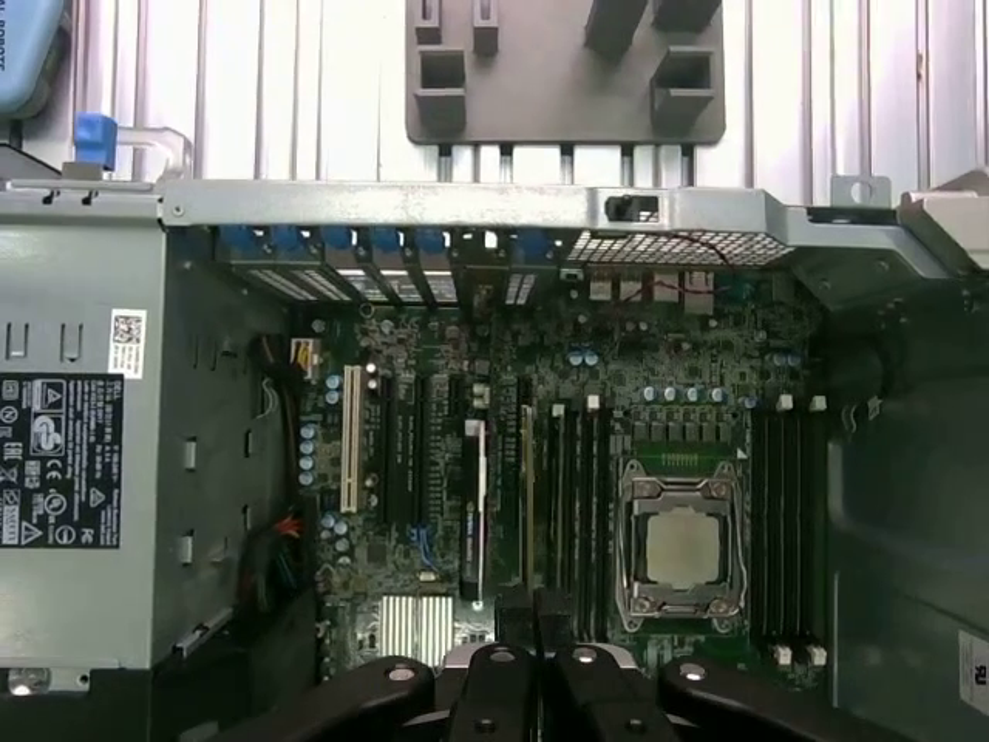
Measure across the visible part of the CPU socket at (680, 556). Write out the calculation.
Real size ≈ 8.3 cm
Edges: (680, 478), (680, 617)
Apparent size = 617 - 478 = 139 px
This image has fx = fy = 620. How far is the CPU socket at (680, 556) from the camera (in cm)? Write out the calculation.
Distance from the camera = focal length × real size / apparent size = 620 × 8.3 / 139 = 37.0 cm
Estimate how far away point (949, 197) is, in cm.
23.2
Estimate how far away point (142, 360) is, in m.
0.23
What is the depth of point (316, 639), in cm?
36.4
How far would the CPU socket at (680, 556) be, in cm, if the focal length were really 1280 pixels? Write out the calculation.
Distance from the camera = focal length × real size / apparent size = 1280 × 8.3 / 139 = 76.4 cm
